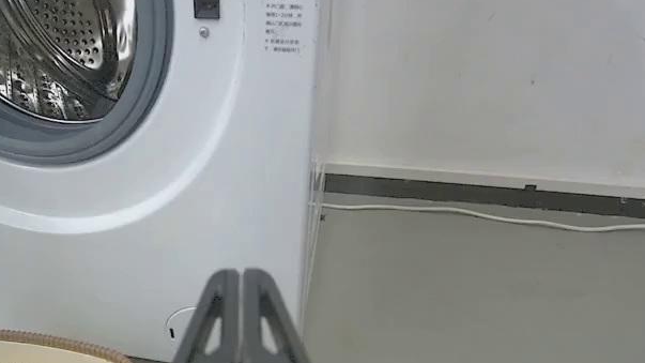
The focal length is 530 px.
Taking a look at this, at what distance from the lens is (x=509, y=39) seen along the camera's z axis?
961 mm

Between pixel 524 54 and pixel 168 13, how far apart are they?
69.2cm

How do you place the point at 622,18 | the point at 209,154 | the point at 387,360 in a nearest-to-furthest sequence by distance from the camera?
the point at 209,154
the point at 387,360
the point at 622,18

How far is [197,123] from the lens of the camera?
0.501m

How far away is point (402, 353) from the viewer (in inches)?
29.73

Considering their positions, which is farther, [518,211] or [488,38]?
[518,211]

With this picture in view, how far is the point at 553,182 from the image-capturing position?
42.39 inches

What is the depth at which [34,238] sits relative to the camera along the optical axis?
567 mm

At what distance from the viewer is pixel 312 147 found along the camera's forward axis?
49.3cm

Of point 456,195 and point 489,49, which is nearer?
point 489,49

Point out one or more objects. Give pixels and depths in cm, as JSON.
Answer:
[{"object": "white washing machine", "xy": [61, 227], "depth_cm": 56.2}]

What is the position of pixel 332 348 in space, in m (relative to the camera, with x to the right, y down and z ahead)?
(0.015, 0.243, 0.753)

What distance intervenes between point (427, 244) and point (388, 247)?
0.232ft

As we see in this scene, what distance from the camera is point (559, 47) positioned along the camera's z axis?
964mm

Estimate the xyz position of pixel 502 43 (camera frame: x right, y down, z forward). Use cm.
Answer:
(29.0, -22.4, 96.5)

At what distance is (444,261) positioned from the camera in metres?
0.955

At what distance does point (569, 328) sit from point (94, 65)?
862 millimetres

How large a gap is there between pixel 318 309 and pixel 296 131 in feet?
1.368
